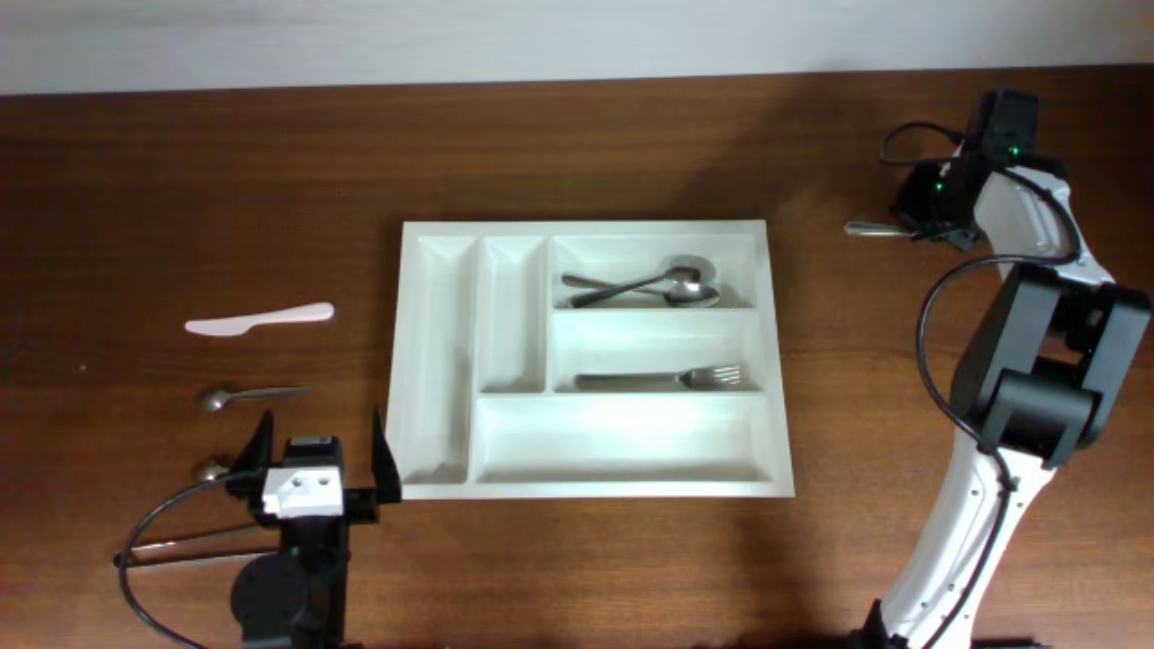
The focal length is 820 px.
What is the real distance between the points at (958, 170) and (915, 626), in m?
0.421
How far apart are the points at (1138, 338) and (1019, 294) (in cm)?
8.5
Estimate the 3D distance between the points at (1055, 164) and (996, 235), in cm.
10.2
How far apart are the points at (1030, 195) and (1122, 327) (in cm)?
16.4
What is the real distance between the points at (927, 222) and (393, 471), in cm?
64.1
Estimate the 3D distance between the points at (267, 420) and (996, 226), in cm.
67.1
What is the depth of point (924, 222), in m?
0.928
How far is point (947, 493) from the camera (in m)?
0.659
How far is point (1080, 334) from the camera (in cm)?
61.4
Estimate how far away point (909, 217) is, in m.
0.931
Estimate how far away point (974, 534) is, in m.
0.636
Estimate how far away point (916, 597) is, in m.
0.669
